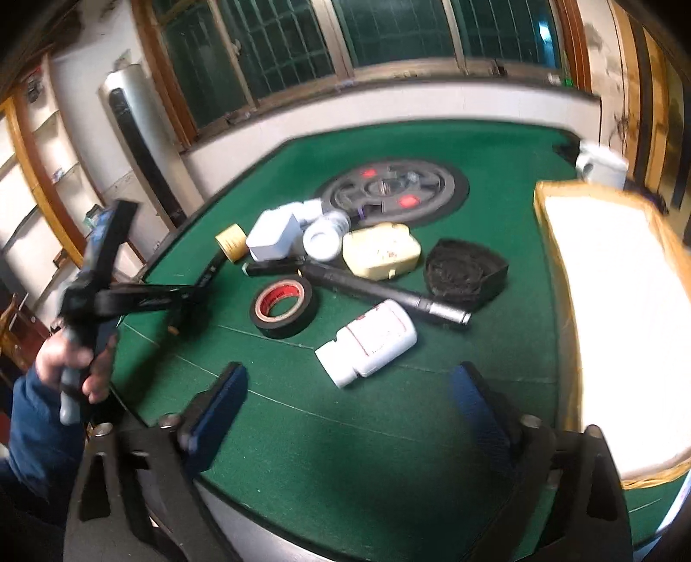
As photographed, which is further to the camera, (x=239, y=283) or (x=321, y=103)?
(x=321, y=103)

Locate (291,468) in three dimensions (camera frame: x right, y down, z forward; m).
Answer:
(-0.034, 0.108, 0.136)

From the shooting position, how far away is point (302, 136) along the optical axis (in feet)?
2.26

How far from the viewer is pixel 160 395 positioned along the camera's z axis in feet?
0.65

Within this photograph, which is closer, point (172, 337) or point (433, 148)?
point (172, 337)

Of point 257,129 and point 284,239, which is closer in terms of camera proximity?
point 284,239

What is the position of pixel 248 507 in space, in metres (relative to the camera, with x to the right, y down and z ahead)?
(-0.062, 0.136, 0.119)

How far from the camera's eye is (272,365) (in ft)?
0.63

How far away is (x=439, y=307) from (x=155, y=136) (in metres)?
2.07

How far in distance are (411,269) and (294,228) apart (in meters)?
0.13

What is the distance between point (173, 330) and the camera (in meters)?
0.25

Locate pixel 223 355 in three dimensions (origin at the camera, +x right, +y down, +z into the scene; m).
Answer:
(-0.108, 0.055, 0.211)

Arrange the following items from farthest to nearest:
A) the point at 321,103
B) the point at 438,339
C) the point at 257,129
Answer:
1. the point at 257,129
2. the point at 321,103
3. the point at 438,339

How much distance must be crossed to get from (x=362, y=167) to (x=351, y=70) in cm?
120.7

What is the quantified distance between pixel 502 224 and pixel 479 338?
5.36 inches

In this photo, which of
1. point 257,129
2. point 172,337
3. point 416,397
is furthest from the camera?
point 257,129

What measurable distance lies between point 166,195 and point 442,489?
79.58 inches

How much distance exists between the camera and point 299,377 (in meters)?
0.18

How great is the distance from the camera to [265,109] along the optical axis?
1.23 m

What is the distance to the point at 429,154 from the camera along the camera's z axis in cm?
37.0

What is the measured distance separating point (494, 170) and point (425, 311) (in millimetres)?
268

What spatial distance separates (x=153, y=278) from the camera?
362 mm

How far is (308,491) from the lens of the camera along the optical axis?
0.12 m
